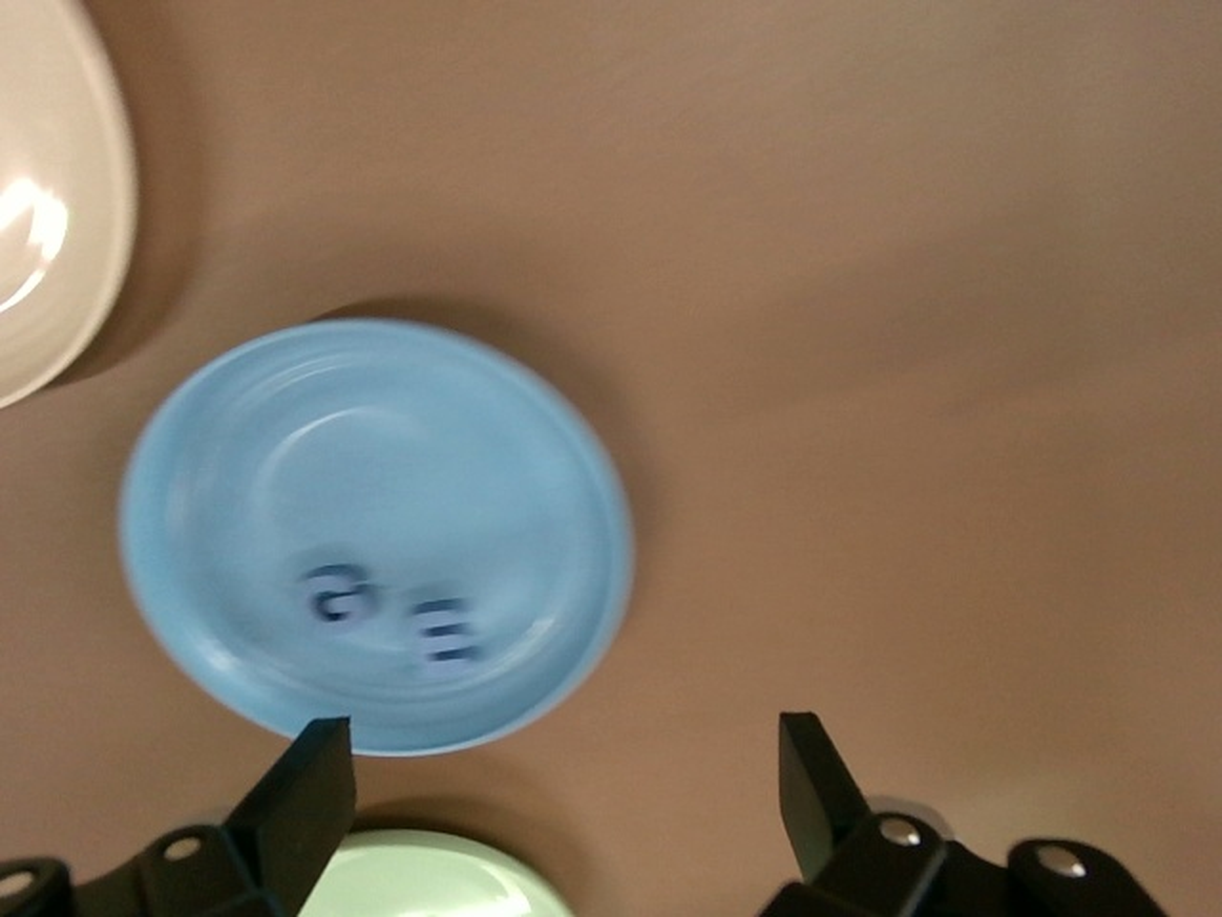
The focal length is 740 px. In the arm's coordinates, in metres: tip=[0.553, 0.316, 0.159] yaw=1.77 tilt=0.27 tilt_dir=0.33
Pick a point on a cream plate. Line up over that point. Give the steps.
Cream plate: at (65, 142)
Where the gripper would land: (571, 472)
Gap right in the image ≈ -0.169 m
Gap up in the image ≈ 0.126 m
Image right, in the arm's axes = (cos(yaw), sin(yaw)) = (cos(1.77), sin(1.77)) = (-0.198, 0.980)
Image up, in the arm's axes = (-sin(yaw), cos(yaw)) = (-0.980, -0.198)
Move = gap right × image right + gap up × image up = -0.169 × (-0.198, 0.980) + 0.126 × (-0.980, -0.198) = (-0.090, -0.191) m
Target = tip + move = (0.553, 0.316) + (-0.090, -0.191) = (0.463, 0.125) m
Length of the move = √((-0.090)² + (-0.191)²) = 0.211 m
Lined up before moving (within 0.02 m)? 0.211 ≥ 0.02, so no
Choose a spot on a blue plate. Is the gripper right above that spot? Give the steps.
Blue plate: at (375, 533)
Where the gripper would land: (571, 472)
Gap right in the image ≈ -0.084 m
Gap up in the image ≈ -0.029 m
Image right, in the arm's axes = (cos(yaw), sin(yaw)) = (cos(1.77), sin(1.77)) = (-0.198, 0.980)
Image up, in the arm's axes = (-sin(yaw), cos(yaw)) = (-0.980, -0.198)
Move = gap right × image right + gap up × image up = -0.084 × (-0.198, 0.980) + (-0.029) × (-0.980, -0.198) = (0.045, -0.077) m
Target = tip + move = (0.553, 0.316) + (0.045, -0.077) = (0.598, 0.239) m
Length of the move = √(0.045² + (-0.077)²) = 0.089 m
Lined up (within 0.02 m)? 0.089 ≥ 0.02, so no
